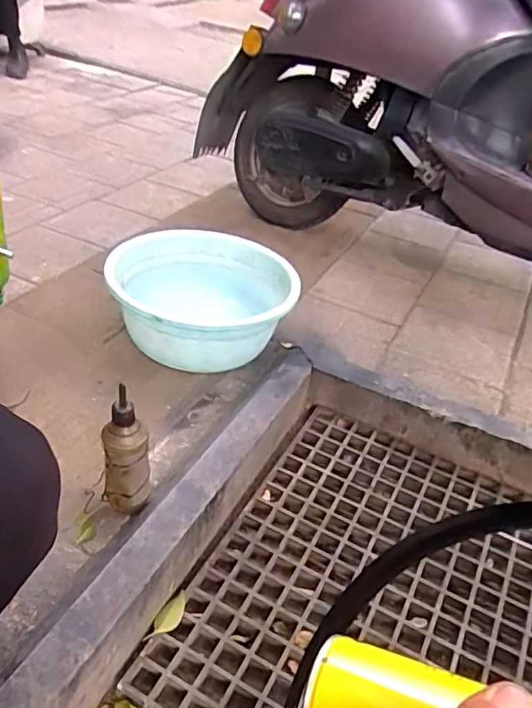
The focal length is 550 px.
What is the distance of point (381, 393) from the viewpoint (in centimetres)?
103.7

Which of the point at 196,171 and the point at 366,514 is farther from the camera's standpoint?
the point at 196,171

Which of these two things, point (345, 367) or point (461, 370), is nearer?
point (345, 367)

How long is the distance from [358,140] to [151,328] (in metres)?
0.71

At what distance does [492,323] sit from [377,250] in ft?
1.28

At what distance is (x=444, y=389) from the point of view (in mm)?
1171

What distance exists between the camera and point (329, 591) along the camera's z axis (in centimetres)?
79.3

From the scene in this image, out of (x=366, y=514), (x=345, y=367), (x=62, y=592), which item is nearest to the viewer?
(x=62, y=592)

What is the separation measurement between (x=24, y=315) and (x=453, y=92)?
101.1 cm

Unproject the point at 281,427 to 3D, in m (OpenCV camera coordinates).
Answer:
(0.028, 0.137, 1.007)

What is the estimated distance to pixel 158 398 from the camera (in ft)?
3.24

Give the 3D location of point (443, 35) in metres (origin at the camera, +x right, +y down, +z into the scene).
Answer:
(0.365, -0.659, 1.276)

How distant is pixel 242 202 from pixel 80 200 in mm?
484

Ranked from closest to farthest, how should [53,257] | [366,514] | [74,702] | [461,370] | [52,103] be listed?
[74,702] → [366,514] → [461,370] → [53,257] → [52,103]

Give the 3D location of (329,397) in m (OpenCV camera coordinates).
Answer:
(0.123, 0.087, 1.087)

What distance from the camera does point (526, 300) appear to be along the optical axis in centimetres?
147.5

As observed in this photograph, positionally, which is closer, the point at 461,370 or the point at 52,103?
the point at 461,370

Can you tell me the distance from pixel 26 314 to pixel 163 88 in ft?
6.23

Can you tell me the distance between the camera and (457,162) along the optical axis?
126.6 centimetres

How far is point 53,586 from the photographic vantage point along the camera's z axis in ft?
2.18

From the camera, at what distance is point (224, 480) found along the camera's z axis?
79.9 cm

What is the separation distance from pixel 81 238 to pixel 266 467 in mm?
836

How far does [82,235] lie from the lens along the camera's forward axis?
1462 mm
